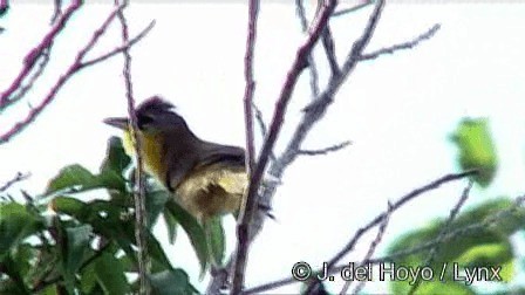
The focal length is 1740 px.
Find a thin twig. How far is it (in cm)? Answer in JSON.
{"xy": [402, 45], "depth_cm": 72.6}
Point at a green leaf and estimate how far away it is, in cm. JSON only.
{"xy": [191, 232], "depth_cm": 72.9}
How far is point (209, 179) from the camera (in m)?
0.96
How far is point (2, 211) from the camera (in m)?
0.67
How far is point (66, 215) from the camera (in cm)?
69.9
